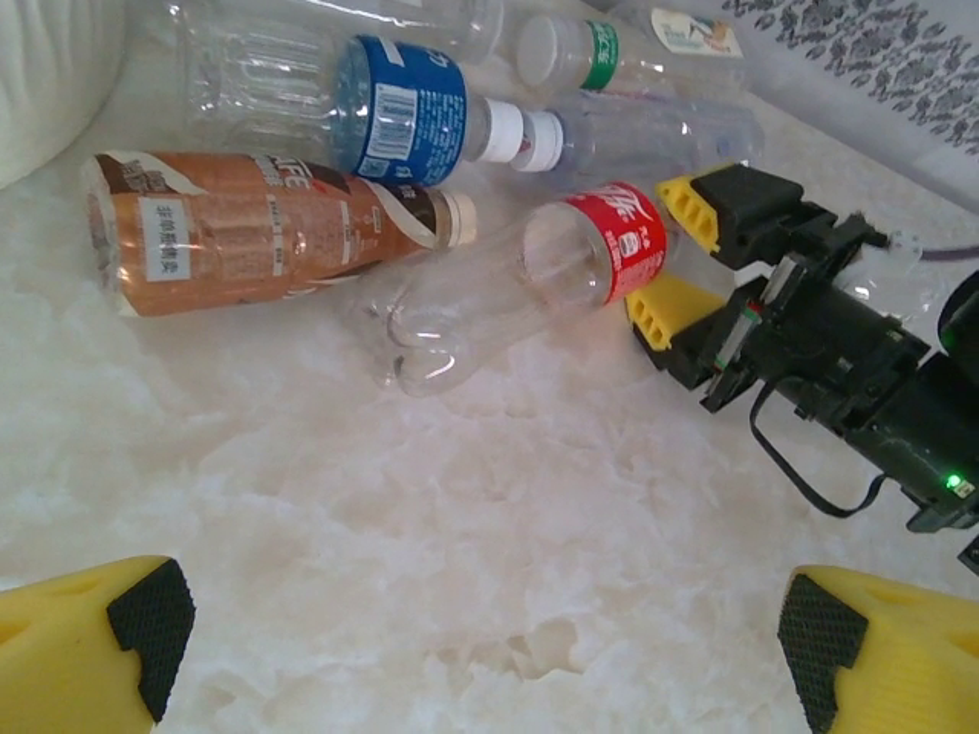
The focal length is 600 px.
Operator: When passing the red label at pixel (627,220) over to the blue label at pixel (413,146), does the object travel leftward in the photo?
[A] yes
[B] no
Robot: A
Operator: If I want to set a napkin beside the blue label at pixel (413,146) on the side away from the red label at pixel (627,220), which side of the blue label at pixel (413,146) is that in the image, right or left?
[A] right
[B] left
Robot: B
